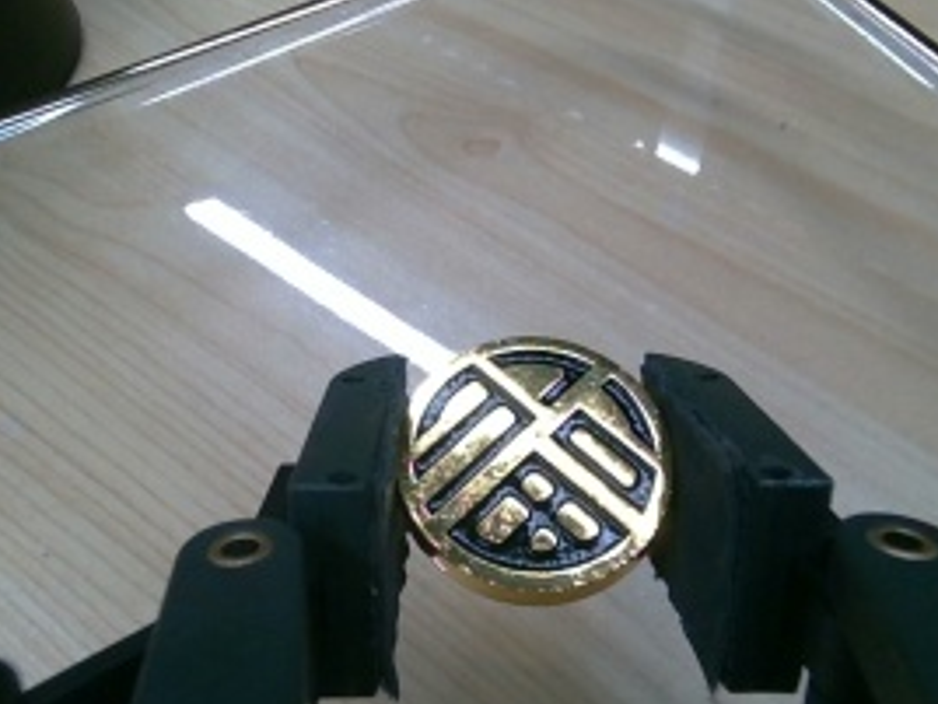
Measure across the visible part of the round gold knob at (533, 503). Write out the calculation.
Real size ≈ 3.2 cm
Opposite edges: (533, 337), (533, 600)
Apparent size = 600 - 337 = 263 px
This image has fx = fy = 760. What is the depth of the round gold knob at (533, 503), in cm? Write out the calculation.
Depth = focal length × real size / apparent size = 760 × 3.2 / 263 = 9.2 cm
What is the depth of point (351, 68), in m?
0.210
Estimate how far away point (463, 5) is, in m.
0.223
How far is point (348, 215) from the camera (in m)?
0.185
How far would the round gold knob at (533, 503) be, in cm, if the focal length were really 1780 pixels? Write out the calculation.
Depth = focal length × real size / apparent size = 1780 × 3.2 / 263 = 21.7 cm
